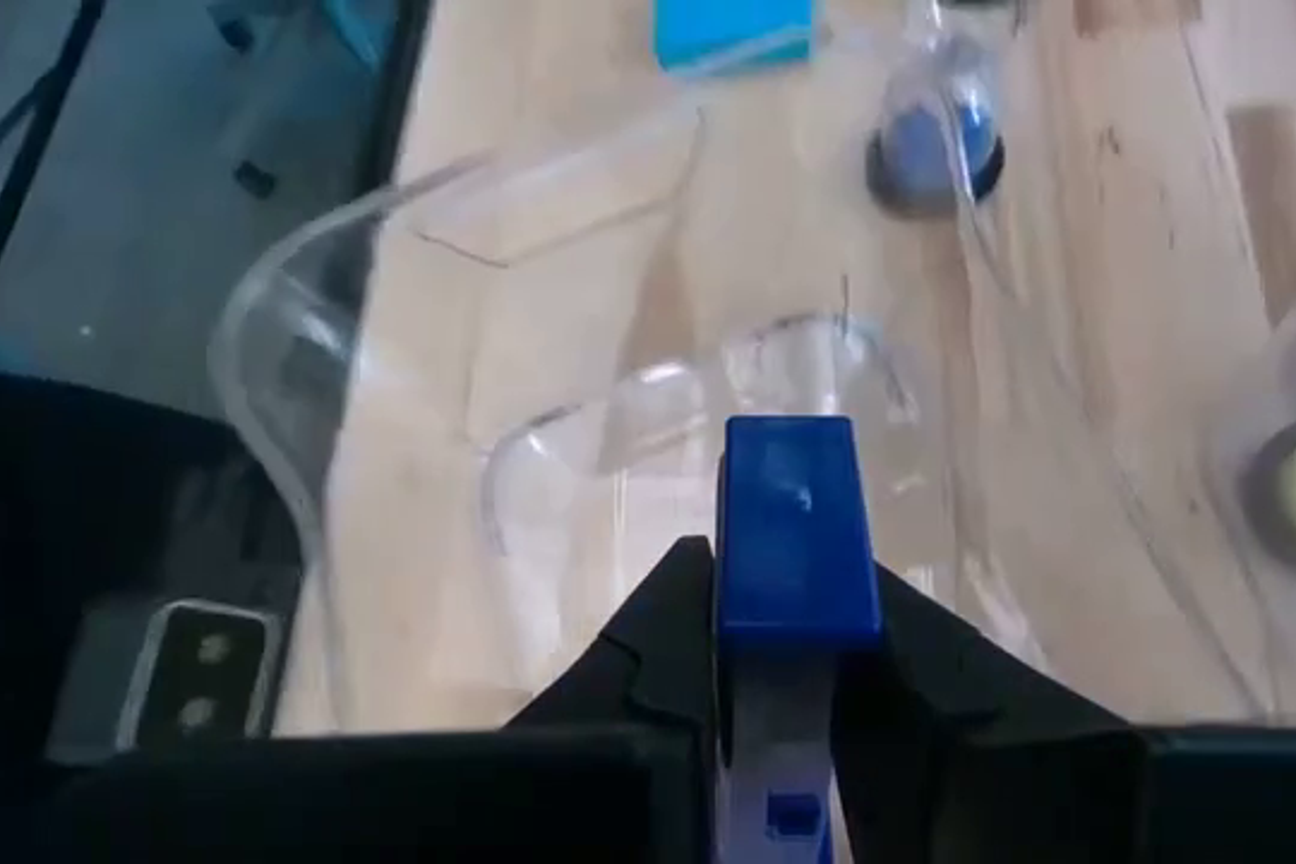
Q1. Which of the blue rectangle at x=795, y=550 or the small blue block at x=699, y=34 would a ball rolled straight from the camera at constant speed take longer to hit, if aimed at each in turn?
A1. The small blue block

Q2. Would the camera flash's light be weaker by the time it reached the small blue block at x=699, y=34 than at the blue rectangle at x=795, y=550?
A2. Yes

